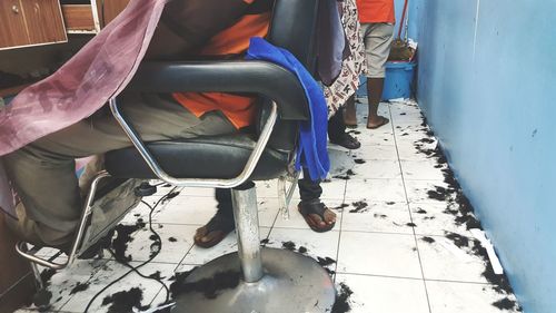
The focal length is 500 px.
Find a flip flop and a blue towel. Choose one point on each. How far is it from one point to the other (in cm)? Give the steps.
Flip flop: pixel (216, 228), depth ≈ 204.6 cm
Blue towel: pixel (316, 108), depth ≈ 126.1 cm
Difference in the image plane ≈ 54.3 cm
Depth difference = 204.6 − 126.1 = 78.5 cm
Total distance = √(difference in the image plane² + depth difference²) = √(54.3² + 78.5²) = 95.5 cm
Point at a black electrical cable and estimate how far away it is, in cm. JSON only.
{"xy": [141, 264], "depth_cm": 192.0}
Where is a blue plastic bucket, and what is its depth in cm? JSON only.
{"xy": [398, 80], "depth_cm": 403.2}
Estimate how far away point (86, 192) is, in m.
1.47
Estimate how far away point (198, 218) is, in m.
2.22
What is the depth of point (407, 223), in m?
2.07
